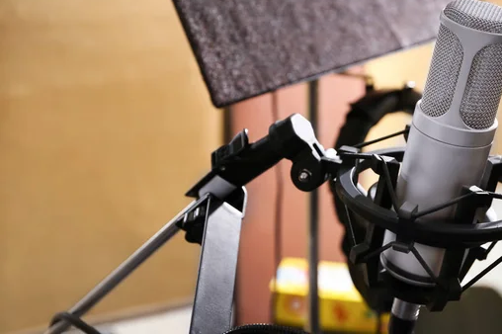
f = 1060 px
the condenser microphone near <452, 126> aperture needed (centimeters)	5.1
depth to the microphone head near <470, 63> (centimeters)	63.2
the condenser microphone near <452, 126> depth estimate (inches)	25.5
